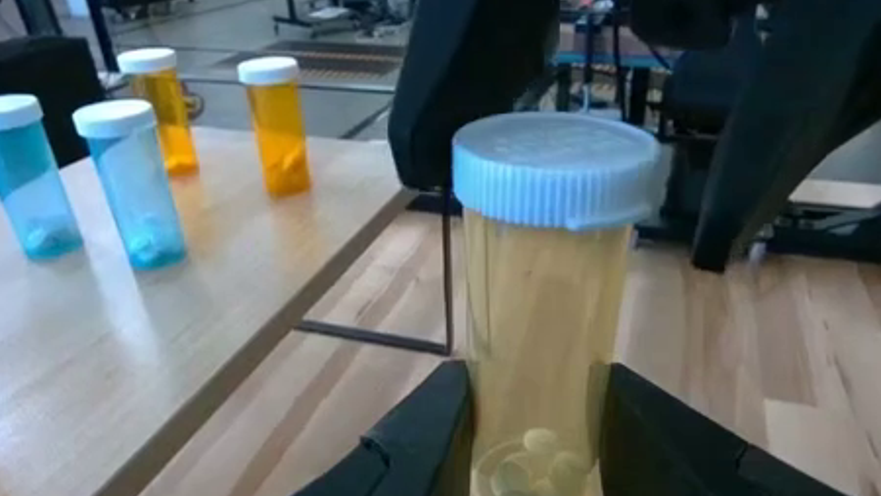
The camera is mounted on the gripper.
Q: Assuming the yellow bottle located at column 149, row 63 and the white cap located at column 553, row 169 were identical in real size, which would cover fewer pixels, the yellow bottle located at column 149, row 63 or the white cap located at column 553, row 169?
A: The yellow bottle.
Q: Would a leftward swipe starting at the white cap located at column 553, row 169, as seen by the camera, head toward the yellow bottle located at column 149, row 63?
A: Yes.
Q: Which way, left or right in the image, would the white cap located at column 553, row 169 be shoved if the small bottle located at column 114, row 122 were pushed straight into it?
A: Right.
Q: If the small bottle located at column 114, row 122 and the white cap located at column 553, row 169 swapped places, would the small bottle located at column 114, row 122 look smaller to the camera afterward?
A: No.
